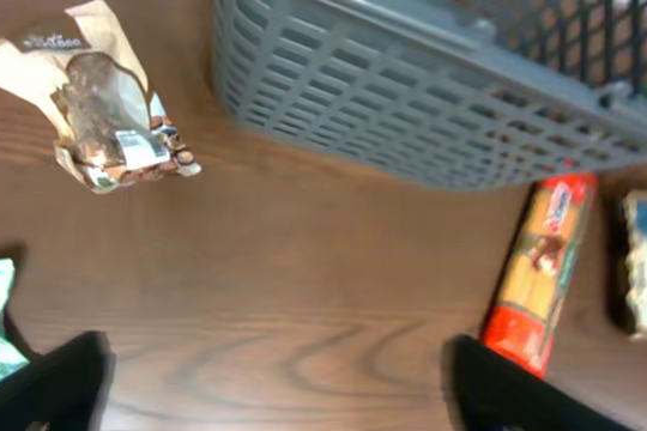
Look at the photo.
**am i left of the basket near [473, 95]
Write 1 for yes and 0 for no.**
1

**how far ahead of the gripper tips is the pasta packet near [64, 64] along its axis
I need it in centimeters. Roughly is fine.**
33 cm

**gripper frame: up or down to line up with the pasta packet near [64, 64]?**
Up

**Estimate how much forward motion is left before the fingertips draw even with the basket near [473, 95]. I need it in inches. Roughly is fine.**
8 in

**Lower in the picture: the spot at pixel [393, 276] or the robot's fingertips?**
The robot's fingertips

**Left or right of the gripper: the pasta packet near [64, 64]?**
Left

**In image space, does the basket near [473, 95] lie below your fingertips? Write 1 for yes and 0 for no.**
0

